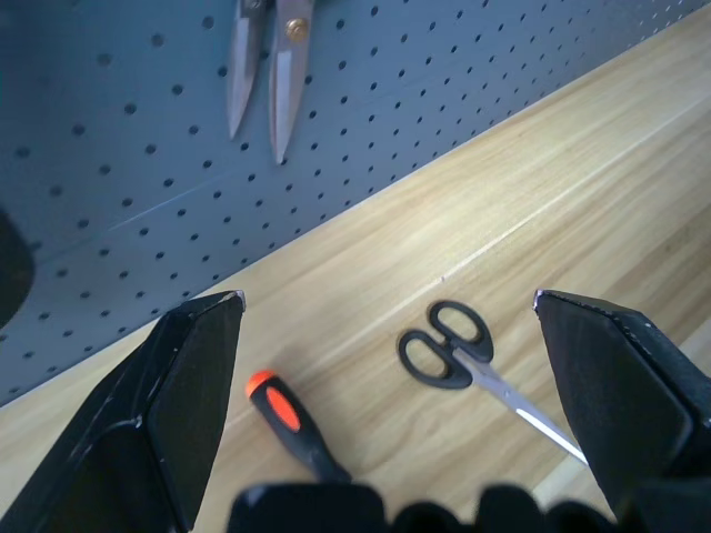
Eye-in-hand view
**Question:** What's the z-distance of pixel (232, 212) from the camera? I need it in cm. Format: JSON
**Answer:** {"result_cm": 28.5}

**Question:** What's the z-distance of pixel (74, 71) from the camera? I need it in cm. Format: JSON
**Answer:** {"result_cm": 17.4}

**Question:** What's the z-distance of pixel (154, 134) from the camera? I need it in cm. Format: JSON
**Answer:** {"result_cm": 21.5}

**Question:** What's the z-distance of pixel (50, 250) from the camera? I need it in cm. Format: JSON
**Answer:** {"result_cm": 22.5}

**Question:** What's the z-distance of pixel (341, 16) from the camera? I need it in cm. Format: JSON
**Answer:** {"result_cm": 23.3}

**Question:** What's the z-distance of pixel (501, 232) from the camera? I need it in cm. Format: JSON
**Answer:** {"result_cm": 34.8}

